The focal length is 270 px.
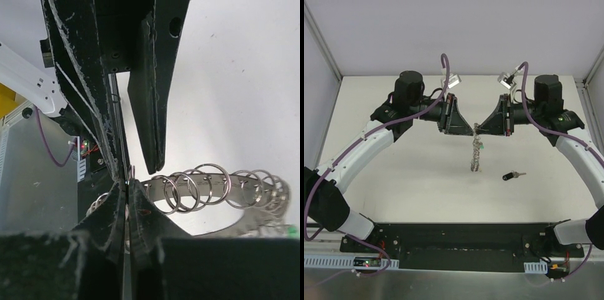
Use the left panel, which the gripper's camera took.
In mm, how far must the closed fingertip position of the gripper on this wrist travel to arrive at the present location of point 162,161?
24

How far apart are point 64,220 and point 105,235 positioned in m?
0.57

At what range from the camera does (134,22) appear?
144 millimetres

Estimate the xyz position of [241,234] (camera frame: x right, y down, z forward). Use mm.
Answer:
(129, 119, 391)

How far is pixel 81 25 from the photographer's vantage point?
119mm

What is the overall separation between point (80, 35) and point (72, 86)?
5.2 centimetres

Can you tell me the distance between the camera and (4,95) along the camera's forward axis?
221.7 cm

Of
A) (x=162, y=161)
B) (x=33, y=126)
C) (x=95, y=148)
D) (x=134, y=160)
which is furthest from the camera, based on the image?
(x=33, y=126)

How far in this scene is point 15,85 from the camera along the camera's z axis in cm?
48.0

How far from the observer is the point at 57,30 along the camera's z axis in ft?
0.48

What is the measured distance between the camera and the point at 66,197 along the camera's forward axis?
0.62m

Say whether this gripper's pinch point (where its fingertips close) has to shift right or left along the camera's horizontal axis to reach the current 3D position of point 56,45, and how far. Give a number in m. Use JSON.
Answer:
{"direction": "left", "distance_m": 0.042}

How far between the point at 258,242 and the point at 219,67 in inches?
21.89

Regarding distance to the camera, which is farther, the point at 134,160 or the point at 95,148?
the point at 95,148

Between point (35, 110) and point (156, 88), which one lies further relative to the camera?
point (35, 110)

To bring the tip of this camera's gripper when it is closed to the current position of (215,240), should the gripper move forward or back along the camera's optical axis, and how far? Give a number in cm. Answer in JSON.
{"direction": "back", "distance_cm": 11.5}

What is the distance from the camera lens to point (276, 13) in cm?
52.9

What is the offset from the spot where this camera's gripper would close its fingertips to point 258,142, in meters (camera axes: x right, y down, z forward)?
(0.183, -0.030, 0.292)

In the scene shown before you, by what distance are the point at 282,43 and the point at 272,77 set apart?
71mm

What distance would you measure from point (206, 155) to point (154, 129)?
346 millimetres

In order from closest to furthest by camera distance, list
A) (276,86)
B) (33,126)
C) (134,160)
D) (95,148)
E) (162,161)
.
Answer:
1. (162,161)
2. (276,86)
3. (134,160)
4. (95,148)
5. (33,126)

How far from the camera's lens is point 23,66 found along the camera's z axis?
0.48 metres

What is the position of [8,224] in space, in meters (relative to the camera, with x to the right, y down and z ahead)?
(-0.382, 0.202, 0.699)

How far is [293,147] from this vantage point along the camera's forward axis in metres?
0.41

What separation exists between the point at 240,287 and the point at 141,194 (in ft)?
0.28

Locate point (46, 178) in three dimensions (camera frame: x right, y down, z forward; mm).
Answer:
(-276, 75, 697)

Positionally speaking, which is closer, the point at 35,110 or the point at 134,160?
the point at 134,160
